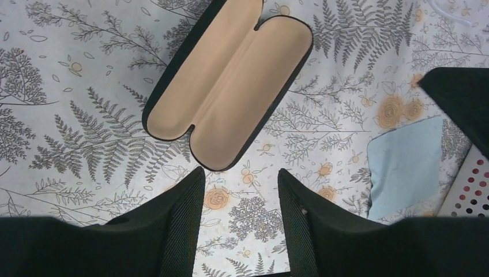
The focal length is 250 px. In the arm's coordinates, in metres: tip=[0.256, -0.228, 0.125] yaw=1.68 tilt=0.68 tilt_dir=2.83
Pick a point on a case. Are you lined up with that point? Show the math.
Case: at (236, 63)
Going straight down, the gripper lands at: (209, 133)
Offset right in the image ≈ 0.032 m
Offset up in the image ≈ 0.068 m
Image right, in the arm's axes = (cos(yaw), sin(yaw)) = (cos(1.68), sin(1.68)) = (-0.109, 0.994)
Image up, in the arm's axes = (-sin(yaw), cos(yaw)) = (-0.994, -0.109)
Move = offset right · image right + offset up · image up = 0.032 · (-0.109, 0.994) + 0.068 · (-0.994, -0.109) = (-0.071, 0.024) m
Goal = tip + move = (0.256, -0.228) + (-0.071, 0.024) = (0.185, -0.204) m
Length of the move = √((-0.071)² + 0.024²) = 0.075 m
Lined up (within 0.02 m)? 0.075 ≥ 0.02, so no
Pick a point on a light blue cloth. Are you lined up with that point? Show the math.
Light blue cloth: at (405, 151)
Going straight down, the gripper lands at: (209, 133)
Offset right in the image ≈ 0.283 m
Offset up in the image ≈ -0.049 m
Image right, in the arm's axes = (cos(yaw), sin(yaw)) = (cos(1.68), sin(1.68)) = (-0.109, 0.994)
Image up, in the arm's axes = (-sin(yaw), cos(yaw)) = (-0.994, -0.109)
Move = offset right · image right + offset up · image up = 0.283 · (-0.109, 0.994) + (-0.049) · (-0.994, -0.109) = (0.018, 0.287) m
Goal = tip + move = (0.256, -0.228) + (0.018, 0.287) = (0.274, 0.059) m
Length of the move = √(0.018² + 0.287²) = 0.288 m
Lined up (within 0.02 m)? 0.288 ≥ 0.02, so no
